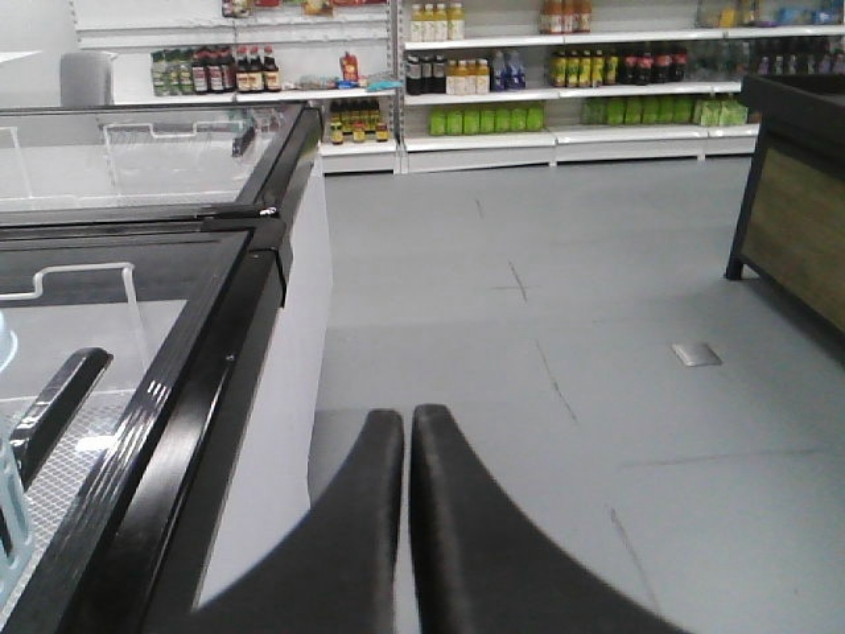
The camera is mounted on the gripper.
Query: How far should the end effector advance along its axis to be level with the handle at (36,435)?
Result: 30 cm.
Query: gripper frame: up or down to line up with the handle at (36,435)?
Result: Down.
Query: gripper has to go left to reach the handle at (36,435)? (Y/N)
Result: Y.
